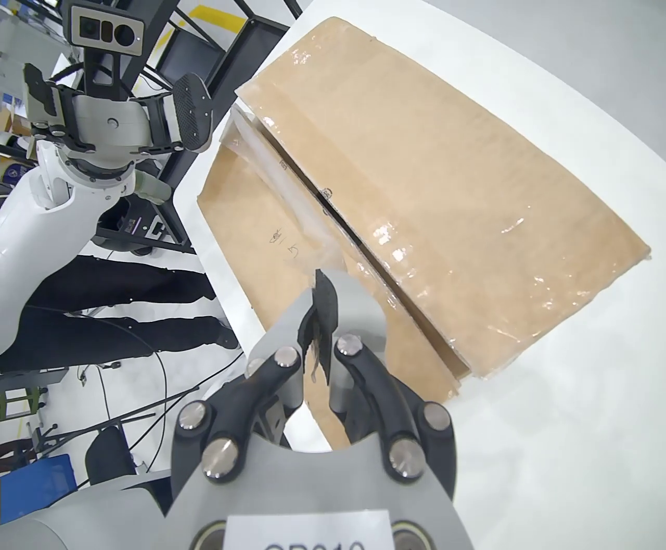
<question>Quick one: depth of pixel (382, 56)?
Options: 42.4 centimetres | 9.1 centimetres | 4.2 centimetres | 19.7 centimetres</question>
<answer>19.7 centimetres</answer>
<question>Which lies at a shorter distance from the camera: pixel (203, 122) or pixel (308, 442)?
Options: pixel (308, 442) | pixel (203, 122)</question>
<answer>pixel (203, 122)</answer>
<question>am i right that pixel (316, 432) is further from camera than pixel (509, 173)
Options: Yes | No</question>
<answer>Yes</answer>
<question>How far do you reckon pixel (203, 122) is from pixel (509, 173)?
Options: 11.4 centimetres | 24.2 centimetres</question>
<answer>24.2 centimetres</answer>
<question>Roughly how much farther back than pixel (571, 119) is pixel (461, 70)?
Options: 6.3 centimetres | 2.0 centimetres | 3.6 centimetres</question>
<answer>6.3 centimetres</answer>
